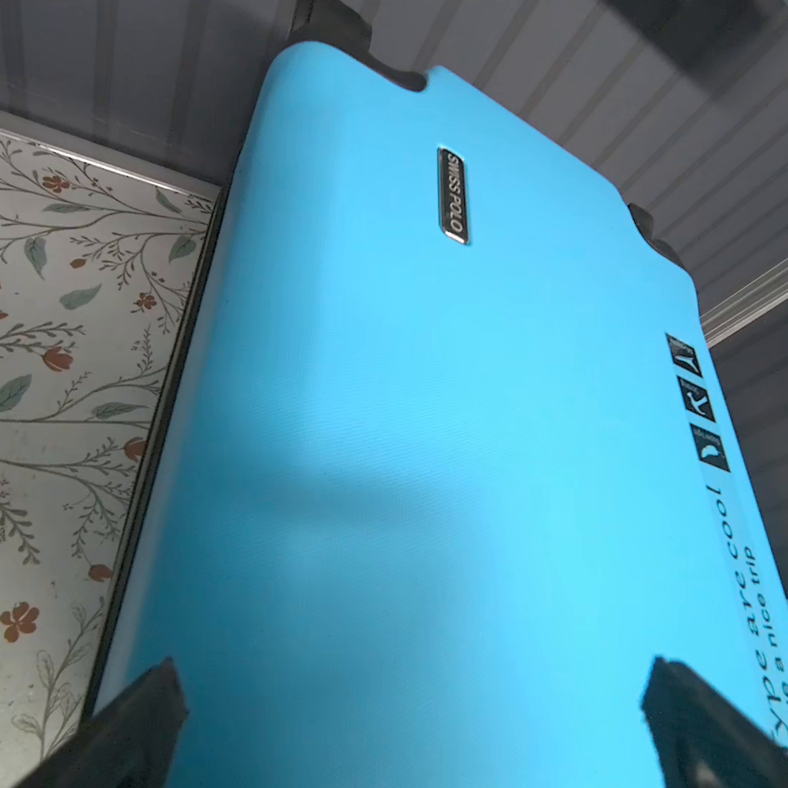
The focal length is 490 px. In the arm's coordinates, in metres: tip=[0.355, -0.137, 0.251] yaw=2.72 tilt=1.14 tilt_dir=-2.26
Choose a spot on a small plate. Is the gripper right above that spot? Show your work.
Small plate: at (453, 195)
Going straight down, the gripper lands at: (330, 712)
Offset right in the picture ≈ 0.033 m
Offset up in the picture ≈ 0.199 m
Picture right, in the arm's axes = (cos(yaw), sin(yaw)) = (cos(2.72), sin(2.72)) = (-0.912, 0.409)
Picture up, in the arm's axes = (-sin(yaw), cos(yaw)) = (-0.409, -0.912)
Move = offset right × picture right + offset up × picture up = 0.033 × (-0.912, 0.409) + 0.199 × (-0.409, -0.912) = (-0.111, -0.168) m
New position = tip + move = (0.355, -0.137) + (-0.111, -0.168) = (0.244, -0.305) m
Distance to move = √((-0.111)² + (-0.168)²) = 0.201 m
Lined up (within 0.02 m)? 0.201 ≥ 0.02, so no
